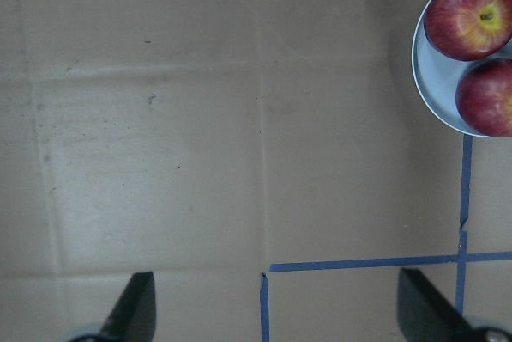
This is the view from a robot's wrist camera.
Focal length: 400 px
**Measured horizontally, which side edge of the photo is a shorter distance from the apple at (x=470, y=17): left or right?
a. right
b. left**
a

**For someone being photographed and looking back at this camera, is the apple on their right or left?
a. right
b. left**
b

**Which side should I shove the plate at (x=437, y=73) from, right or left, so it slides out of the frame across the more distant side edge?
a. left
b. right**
b

